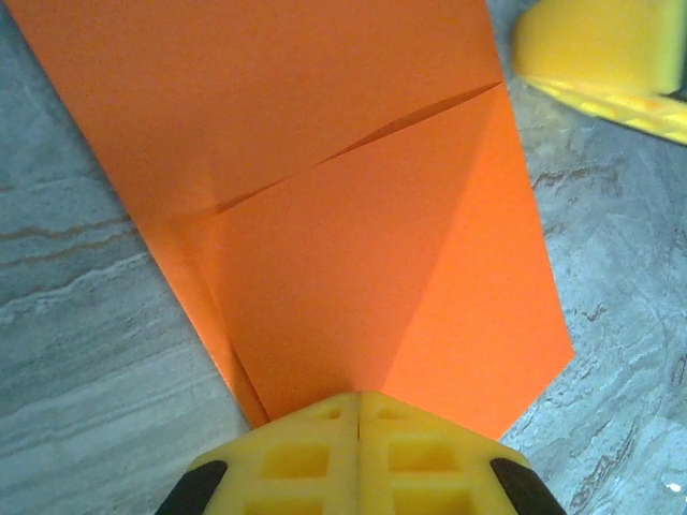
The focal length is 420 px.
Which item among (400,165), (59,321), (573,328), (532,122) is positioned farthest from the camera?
(573,328)

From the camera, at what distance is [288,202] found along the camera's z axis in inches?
3.17

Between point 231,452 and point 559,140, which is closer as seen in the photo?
point 231,452

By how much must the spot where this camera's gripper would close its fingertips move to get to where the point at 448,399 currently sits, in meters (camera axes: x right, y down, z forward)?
(0.025, 0.002, 0.017)

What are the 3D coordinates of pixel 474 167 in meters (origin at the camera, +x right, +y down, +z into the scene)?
(0.032, -0.023, 0.108)

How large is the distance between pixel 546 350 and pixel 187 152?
120 mm

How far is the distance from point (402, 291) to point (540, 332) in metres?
0.059

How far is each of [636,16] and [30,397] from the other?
129 mm

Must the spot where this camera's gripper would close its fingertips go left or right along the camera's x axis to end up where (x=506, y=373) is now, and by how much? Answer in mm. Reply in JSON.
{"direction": "right", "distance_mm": 45}

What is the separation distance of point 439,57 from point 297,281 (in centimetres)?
6.2

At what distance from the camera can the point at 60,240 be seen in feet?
0.205

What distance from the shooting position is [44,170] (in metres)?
0.061

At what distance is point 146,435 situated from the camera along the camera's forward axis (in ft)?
0.235

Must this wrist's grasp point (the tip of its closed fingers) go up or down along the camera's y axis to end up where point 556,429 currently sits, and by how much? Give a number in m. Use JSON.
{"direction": "down", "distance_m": 0.024}

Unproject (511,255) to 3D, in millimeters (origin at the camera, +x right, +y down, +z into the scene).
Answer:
(46, -1, 119)

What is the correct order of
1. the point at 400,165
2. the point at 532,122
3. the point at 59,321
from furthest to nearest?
the point at 532,122 → the point at 400,165 → the point at 59,321

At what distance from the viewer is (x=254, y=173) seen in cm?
7.7

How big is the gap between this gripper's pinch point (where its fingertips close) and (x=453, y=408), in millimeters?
32

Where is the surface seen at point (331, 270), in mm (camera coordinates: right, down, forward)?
(-4, 3, 87)

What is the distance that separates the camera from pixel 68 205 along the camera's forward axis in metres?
0.063

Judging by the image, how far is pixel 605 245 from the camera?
5.88 inches

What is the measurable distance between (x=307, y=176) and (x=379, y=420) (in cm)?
4.8

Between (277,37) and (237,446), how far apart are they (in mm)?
72

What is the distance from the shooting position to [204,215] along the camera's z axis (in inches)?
2.87

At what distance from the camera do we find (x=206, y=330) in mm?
75

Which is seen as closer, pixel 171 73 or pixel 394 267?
pixel 171 73
